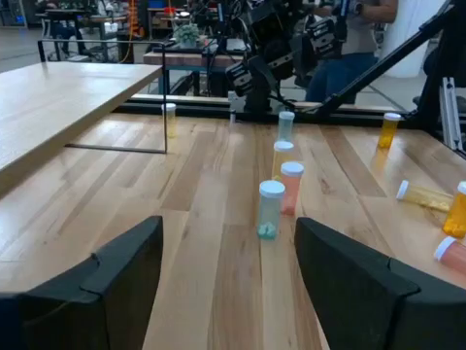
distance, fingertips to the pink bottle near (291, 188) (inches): 11.2
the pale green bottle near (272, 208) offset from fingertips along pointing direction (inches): 8.1
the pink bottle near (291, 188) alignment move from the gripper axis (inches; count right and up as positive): (+3.6, -3.4)
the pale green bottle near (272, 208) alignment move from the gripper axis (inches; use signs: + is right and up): (+2.3, -3.5)
